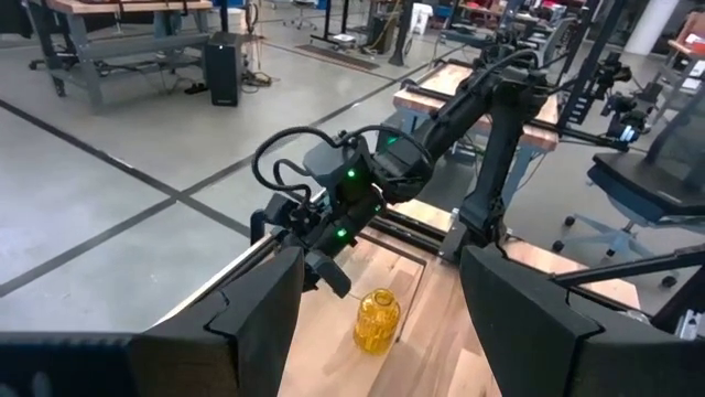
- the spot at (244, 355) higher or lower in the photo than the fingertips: lower
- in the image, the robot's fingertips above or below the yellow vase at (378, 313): above
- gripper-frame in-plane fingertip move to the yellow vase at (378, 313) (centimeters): 2.2 to the right, then 26.4 down
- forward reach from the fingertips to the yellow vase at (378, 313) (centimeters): 32.1
